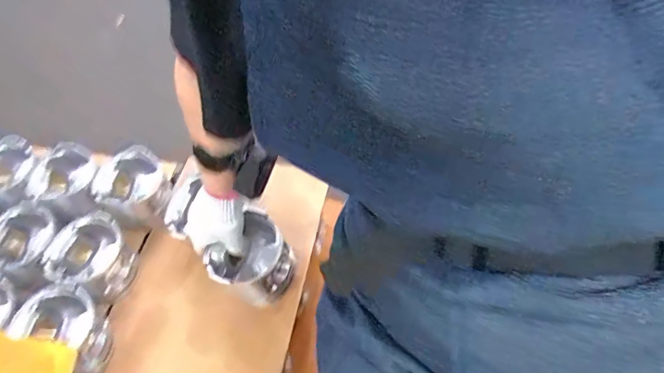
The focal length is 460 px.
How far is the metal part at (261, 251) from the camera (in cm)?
65.6
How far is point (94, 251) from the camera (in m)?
0.682
